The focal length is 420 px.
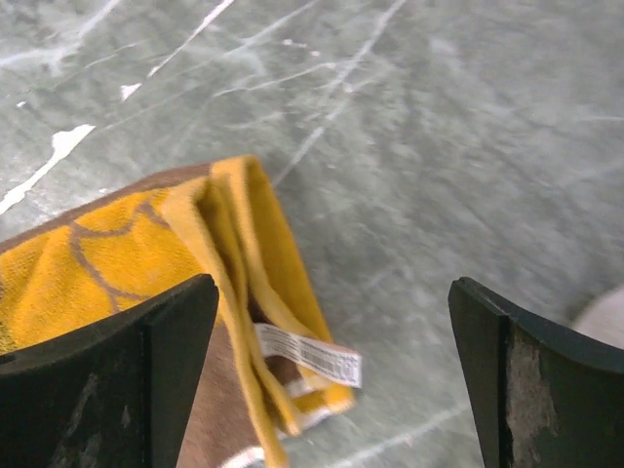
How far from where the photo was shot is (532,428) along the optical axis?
0.255 ft

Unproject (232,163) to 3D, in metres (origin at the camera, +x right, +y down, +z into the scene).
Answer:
(-0.032, -0.029, 0.175)

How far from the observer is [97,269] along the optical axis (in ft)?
0.613

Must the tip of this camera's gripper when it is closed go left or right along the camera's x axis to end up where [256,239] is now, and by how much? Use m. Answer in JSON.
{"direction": "left", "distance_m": 0.029}

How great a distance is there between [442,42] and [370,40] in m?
0.032

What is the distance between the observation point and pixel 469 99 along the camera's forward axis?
7.26 inches

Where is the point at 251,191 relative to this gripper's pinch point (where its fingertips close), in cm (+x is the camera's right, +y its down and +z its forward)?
(-3.3, -3.6, 3.3)

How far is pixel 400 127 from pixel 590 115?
0.086 meters

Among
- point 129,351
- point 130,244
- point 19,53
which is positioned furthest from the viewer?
point 19,53

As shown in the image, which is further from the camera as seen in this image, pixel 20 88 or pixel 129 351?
pixel 20 88

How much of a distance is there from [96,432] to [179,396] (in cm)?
3.8

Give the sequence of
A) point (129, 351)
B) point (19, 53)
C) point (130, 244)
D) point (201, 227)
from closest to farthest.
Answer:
1. point (129, 351)
2. point (201, 227)
3. point (130, 244)
4. point (19, 53)

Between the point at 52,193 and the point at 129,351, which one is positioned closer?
the point at 129,351

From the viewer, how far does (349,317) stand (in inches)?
7.83

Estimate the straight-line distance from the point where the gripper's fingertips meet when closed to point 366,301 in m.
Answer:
0.053

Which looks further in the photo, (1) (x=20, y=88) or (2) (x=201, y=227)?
(1) (x=20, y=88)

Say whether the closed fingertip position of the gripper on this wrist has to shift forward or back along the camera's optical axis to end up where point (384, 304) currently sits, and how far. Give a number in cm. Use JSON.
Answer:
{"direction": "forward", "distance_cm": 4.7}

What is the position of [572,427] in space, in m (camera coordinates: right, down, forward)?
(0.042, 0.031, 0.064)

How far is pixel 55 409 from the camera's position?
0.072 m

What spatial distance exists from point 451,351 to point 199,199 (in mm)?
132

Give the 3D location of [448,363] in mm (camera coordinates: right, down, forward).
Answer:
(65, 61, 196)

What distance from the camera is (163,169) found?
20.1 centimetres

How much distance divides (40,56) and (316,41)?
12.6 centimetres

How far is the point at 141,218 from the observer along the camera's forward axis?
0.176 metres

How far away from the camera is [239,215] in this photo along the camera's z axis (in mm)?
172

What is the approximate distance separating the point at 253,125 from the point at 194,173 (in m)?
0.037

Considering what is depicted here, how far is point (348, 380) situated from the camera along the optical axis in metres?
0.167
